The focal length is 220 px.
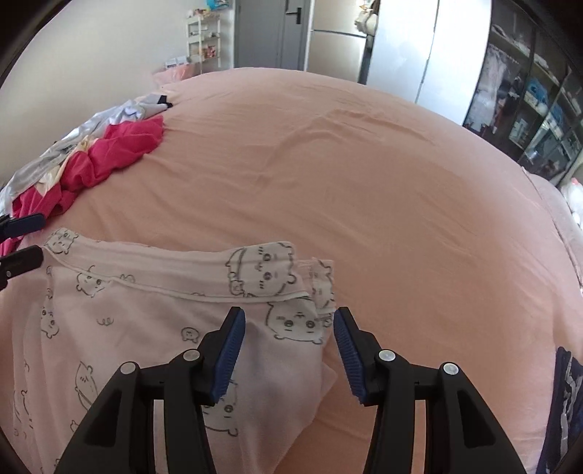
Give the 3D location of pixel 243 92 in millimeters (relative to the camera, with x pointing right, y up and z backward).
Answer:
(-119, 398, -447)

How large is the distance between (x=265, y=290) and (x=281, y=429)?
77 millimetres

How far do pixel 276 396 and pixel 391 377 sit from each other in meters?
0.060

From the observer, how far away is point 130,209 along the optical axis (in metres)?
0.181

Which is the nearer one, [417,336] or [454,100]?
[417,336]

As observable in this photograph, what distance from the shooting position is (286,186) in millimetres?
212

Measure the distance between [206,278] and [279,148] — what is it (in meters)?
0.198

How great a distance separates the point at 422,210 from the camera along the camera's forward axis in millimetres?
211

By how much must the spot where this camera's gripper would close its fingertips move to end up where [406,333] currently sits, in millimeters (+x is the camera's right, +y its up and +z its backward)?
(76, -17, -2)

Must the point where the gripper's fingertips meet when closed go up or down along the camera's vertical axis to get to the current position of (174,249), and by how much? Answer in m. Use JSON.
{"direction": "up", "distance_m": 0.039}

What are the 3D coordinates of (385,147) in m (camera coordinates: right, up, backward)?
(0.143, 0.161, -0.296)

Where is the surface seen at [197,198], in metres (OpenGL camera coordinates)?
(-0.088, 0.051, -0.195)

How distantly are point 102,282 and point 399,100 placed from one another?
917 millimetres

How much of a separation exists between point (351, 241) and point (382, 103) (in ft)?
1.909

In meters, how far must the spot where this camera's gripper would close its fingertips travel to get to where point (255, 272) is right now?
0.034

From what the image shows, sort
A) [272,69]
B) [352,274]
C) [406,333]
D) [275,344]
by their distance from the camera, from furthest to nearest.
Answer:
1. [272,69]
2. [352,274]
3. [406,333]
4. [275,344]

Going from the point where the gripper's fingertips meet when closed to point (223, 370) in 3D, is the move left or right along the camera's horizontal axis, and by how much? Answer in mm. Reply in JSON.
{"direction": "left", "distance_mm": 26}

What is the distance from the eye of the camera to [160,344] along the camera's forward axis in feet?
0.345

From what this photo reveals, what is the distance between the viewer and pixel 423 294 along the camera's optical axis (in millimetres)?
150

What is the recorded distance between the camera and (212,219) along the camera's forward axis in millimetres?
180

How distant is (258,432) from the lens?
8.4 cm

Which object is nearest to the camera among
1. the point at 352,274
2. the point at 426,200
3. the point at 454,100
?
the point at 352,274

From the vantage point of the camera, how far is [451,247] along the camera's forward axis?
18.2cm

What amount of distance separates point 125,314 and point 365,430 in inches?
6.29

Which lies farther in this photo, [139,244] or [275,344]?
[139,244]

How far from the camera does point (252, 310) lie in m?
0.120

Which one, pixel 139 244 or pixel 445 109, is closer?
pixel 139 244
